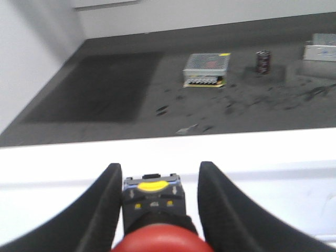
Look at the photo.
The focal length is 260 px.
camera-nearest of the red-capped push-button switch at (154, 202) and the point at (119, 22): The red-capped push-button switch at (154, 202).
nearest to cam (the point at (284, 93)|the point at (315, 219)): The point at (315, 219).
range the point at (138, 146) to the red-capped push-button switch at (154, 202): 33.0 centimetres.
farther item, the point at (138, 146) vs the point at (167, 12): The point at (167, 12).
